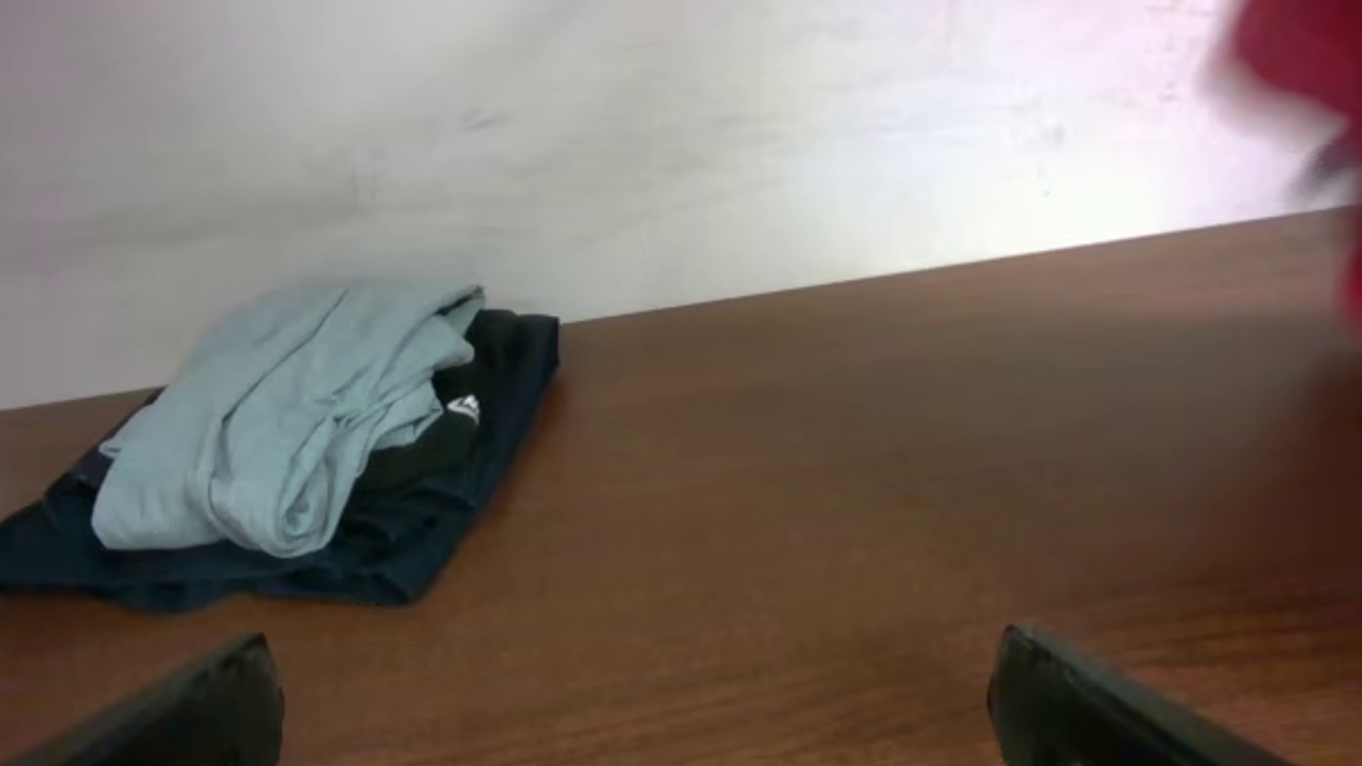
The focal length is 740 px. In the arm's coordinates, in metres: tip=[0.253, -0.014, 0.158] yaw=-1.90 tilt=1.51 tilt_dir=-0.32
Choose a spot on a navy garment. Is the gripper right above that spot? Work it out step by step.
Navy garment: pixel (39, 554)
Spot straight below the gripper: below the image
Gap right in the image ≈ -0.331 m
Gap up in the image ≈ 0.223 m
Image right, in the arm's axes = (cos(yaw), sin(yaw)) = (cos(-1.90), sin(-1.90)) = (-0.323, -0.946)
Image up, in the arm's axes = (-sin(yaw), cos(yaw)) = (0.946, -0.323)
Move = gap right × image right + gap up × image up = -0.331 × (-0.323, -0.946) + 0.223 × (0.946, -0.323) = (0.318, 0.241) m
New position = tip + move = (0.253, -0.014) + (0.318, 0.241) = (0.571, 0.227) m
Length of the move = √(0.318² + 0.241²) = 0.399 m
Lined up (within 0.02 m)? 0.399 ≥ 0.02, so no
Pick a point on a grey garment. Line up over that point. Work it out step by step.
Grey garment: pixel (301, 392)
Spot straight below the gripper: below the image
Gap right in the image ≈ -0.191 m
Gap up in the image ≈ 0.276 m
Image right, in the arm's axes = (cos(yaw), sin(yaw)) = (cos(-1.90), sin(-1.90)) = (-0.323, -0.946)
Image up, in the arm's axes = (-sin(yaw), cos(yaw)) = (0.946, -0.323)
Move = gap right × image right + gap up × image up = -0.191 × (-0.323, -0.946) + 0.276 × (0.946, -0.323) = (0.323, 0.092) m
New position = tip + move = (0.253, -0.014) + (0.323, 0.092) = (0.576, 0.078) m
Length of the move = √(0.323² + 0.092²) = 0.336 m
Lined up to begin with (within 0.02 m)? 0.336 ≥ 0.02, so no
